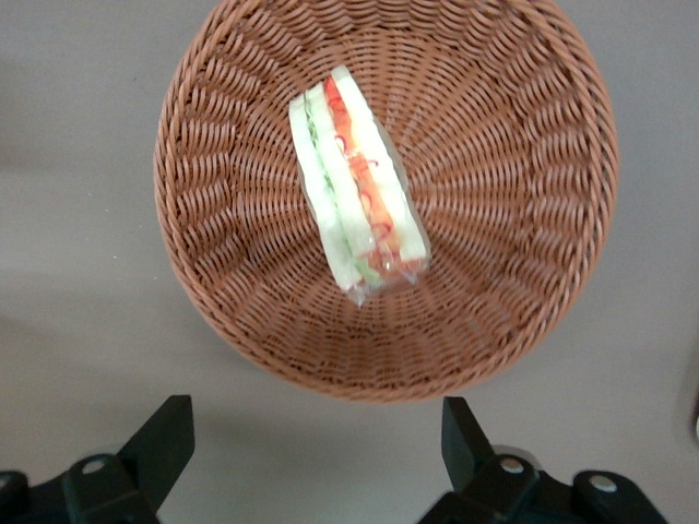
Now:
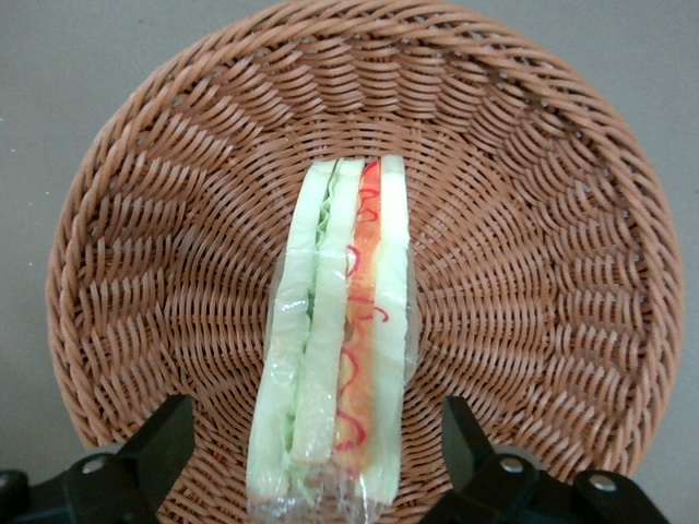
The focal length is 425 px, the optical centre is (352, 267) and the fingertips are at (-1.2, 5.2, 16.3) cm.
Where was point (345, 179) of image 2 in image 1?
[315, 100]
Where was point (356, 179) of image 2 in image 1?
[322, 96]
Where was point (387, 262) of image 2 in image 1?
[362, 132]
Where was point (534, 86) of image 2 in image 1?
out of view
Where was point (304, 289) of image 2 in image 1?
[320, 175]
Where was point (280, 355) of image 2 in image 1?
[322, 216]
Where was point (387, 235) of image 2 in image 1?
[354, 116]
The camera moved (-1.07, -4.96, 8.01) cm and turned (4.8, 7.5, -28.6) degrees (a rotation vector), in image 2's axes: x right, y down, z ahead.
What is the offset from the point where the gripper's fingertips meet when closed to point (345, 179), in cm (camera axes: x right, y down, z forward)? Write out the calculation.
Same point in image 1: (315, 100)
Lens distortion: small
Corrected for the turn = (315, 100) rotated by (-4.8, -7.5, 28.6) degrees = (337, 127)
Parallax in y = 127 - 179 = -52 px
Pixels from centre = 127 - 267 = -140 px
Depth = (focal length * move down - pixels from centre * move ahead) / parallax = (425 * (-4.96) - (-140) * 8.01) / (-52) = (-2108 - (-1121.4)) / (-52) = -986.6 / (-52) = 19.0 cm
Right of the camera = (x - centre x) * depth / focal length = (345 - 352) * 19.0 / 425 = -0.3 cm
Down from the camera = (y - centre y) * depth / focal length = (179 - 267) * 19.0 / 425 = -3.9 cm
From the fingertips = (right, down, depth) - fingertips = (-0.3, -3.9, 19.0) - (-1.2, 5.2, 16.3) = (0.9, -9.1, 2.7) cm
If I closed now, would that point be between the fingertips? no
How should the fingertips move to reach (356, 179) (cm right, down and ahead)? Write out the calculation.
Same point in image 1: (322, 96)
Lens distortion: small
Corrected for the turn = (322, 96) rotated by (-4.8, -7.5, 28.6) degrees = (345, 127)
Parallax in y = 127 - 179 = -52 px
Pixels from centre = 127 - 267 = -140 px
Depth = (focal length * move down - pixels from centre * move ahead) / parallax = (425 * (-4.96) - (-140) * 8.01) / (-52) = (-2108 - (-1121.4)) / (-52) = -986.6 / (-52) = 19.0 cm
Right of the camera = (x - centre x) * depth / focal length = (356 - 352) * 19.0 / 425 = 0.2 cm
Down from the camera = (y - centre y) * depth / focal length = (179 - 267) * 19.0 / 425 = -3.9 cm
From the fingertips = (right, down, depth) - fingertips = (0.2, -3.9, 19.0) - (-1.2, 5.2, 16.3) = (1.4, -9.1, 2.7) cm
If I closed now, would that point be between the fingertips? no
